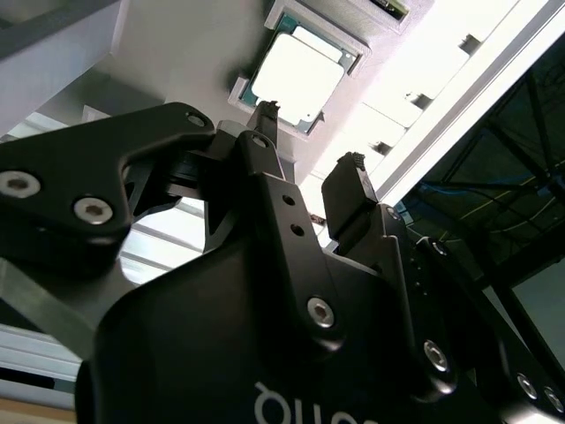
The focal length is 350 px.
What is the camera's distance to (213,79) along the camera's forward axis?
0.208 meters

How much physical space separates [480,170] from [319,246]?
132.0cm

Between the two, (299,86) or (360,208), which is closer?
(360,208)

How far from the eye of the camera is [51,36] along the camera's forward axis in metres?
0.125

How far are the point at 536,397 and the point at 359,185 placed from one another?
0.290 feet

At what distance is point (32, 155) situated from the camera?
0.069 metres

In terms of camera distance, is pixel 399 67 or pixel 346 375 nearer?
pixel 346 375

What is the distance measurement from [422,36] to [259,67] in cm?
9.7

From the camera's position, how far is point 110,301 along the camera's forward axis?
6.6cm

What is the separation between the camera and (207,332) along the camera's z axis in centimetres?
6.3

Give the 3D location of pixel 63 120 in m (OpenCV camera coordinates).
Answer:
(-0.142, -0.059, 0.226)

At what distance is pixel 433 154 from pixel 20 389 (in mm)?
1108

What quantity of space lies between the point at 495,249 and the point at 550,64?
77.7 centimetres

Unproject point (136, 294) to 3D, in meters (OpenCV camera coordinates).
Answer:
(-0.026, 0.015, 0.063)

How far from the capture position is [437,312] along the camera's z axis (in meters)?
0.088

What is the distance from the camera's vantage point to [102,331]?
0.189 ft

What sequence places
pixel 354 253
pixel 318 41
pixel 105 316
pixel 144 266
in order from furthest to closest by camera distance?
pixel 144 266 → pixel 318 41 → pixel 354 253 → pixel 105 316

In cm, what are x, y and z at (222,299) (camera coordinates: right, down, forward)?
(-1.2, 1.8, 7.0)

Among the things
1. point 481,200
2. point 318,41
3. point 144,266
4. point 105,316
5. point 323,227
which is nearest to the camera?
point 105,316

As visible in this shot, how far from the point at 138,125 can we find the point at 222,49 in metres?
0.124

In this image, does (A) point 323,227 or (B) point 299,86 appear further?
(A) point 323,227

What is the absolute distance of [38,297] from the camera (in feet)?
0.203

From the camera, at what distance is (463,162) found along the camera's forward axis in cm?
118.7
